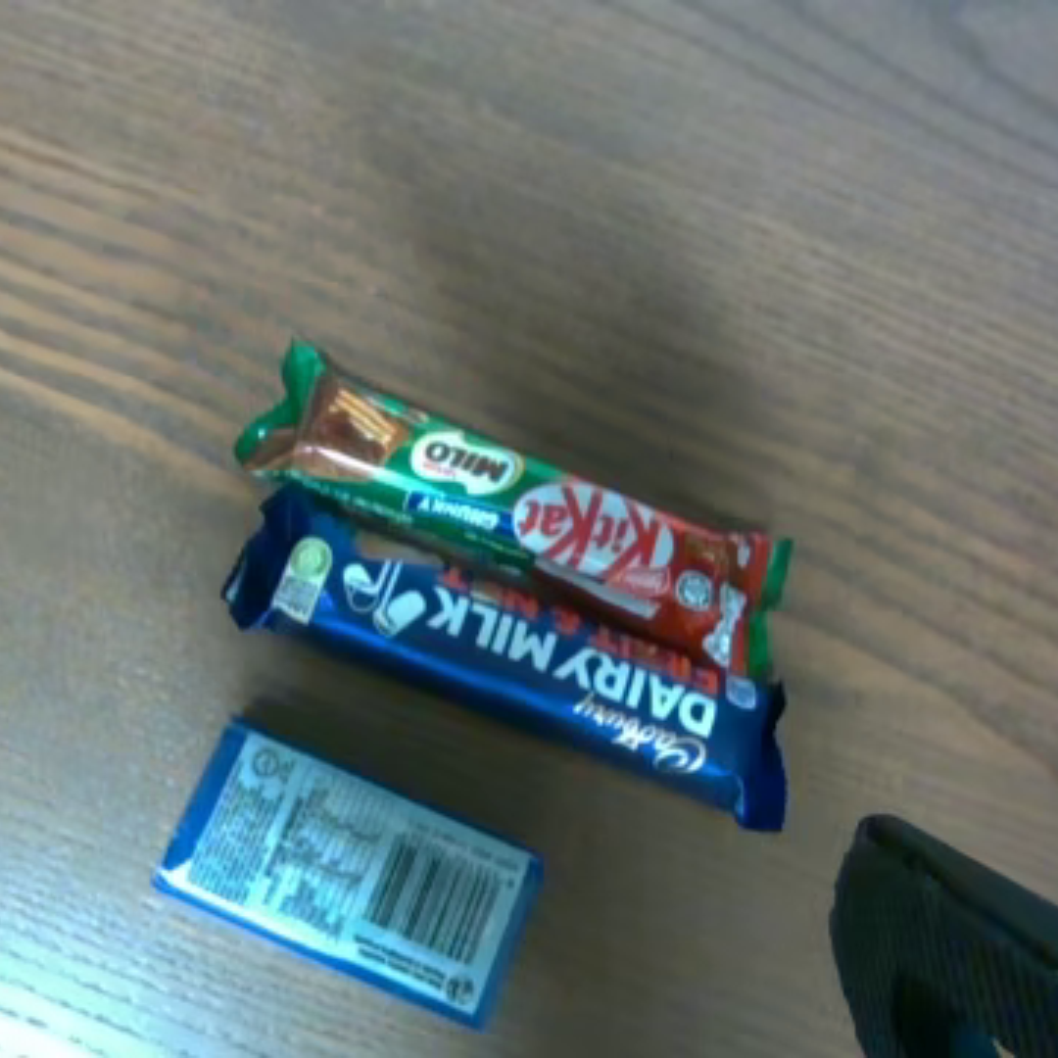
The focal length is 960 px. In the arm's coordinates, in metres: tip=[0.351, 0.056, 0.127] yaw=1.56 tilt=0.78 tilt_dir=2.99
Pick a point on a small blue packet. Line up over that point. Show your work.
Small blue packet: pixel (321, 862)
Spot straight below the gripper: (312, 849)
Offset right in the picture ≈ 0.002 m
Offset up in the picture ≈ -0.002 m
Picture right, in the arm's axes = (cos(yaw), sin(yaw)) = (cos(1.56), sin(1.56)) = (0.011, 1.000)
Picture up, in the arm's axes = (-sin(yaw), cos(yaw)) = (-1.000, 0.011)
Move = offset right × picture right + offset up × picture up = 0.002 × (0.011, 1.000) + (-0.002) × (-1.000, 0.011) = (0.002, 0.002) m
Target = tip + move = (0.351, 0.056) + (0.002, 0.002) = (0.353, 0.058) m
Length of the move = √(0.002² + 0.002²) = 0.003 m
Lined up already (within 0.02 m)? 0.003 < 0.02, so yes
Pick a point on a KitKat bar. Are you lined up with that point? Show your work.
KitKat bar: pixel (674, 577)
Spot straight below the gripper: (312, 849)
Offset right in the picture ≈ 0.085 m
Offset up in the picture ≈ 0.063 m
Picture right, in the arm's axes = (cos(yaw), sin(yaw)) = (cos(1.56), sin(1.56)) = (0.011, 1.000)
Picture up, in the arm's axes = (-sin(yaw), cos(yaw)) = (-1.000, 0.011)
Move = offset right × picture right + offset up × picture up = 0.085 × (0.011, 1.000) + 0.063 × (-1.000, 0.011) = (-0.062, 0.086) m
Target = tip + move = (0.351, 0.056) + (-0.062, 0.086) = (0.289, 0.142) m
Length of the move = √((-0.062)² + 0.086²) = 0.106 m
Lined up (within 0.02 m)? 0.106 ≥ 0.02, so no
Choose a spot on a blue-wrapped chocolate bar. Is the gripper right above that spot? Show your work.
Blue-wrapped chocolate bar: pixel (506, 650)
Spot straight below the gripper: (312, 849)
Offset right in the picture ≈ 0.045 m
Offset up in the picture ≈ 0.044 m
Picture right, in the arm's axes = (cos(yaw), sin(yaw)) = (cos(1.56), sin(1.56)) = (0.011, 1.000)
Picture up, in the arm's axes = (-sin(yaw), cos(yaw)) = (-1.000, 0.011)
Move = offset right × picture right + offset up × picture up = 0.045 × (0.011, 1.000) + 0.044 × (-1.000, 0.011) = (-0.044, 0.045) m
Target = tip + move = (0.351, 0.056) + (-0.044, 0.045) = (0.307, 0.101) m
Length of the move = √((-0.044)² + 0.045²) = 0.063 m
Lined up (within 0.02 m)? 0.063 ≥ 0.02, so no
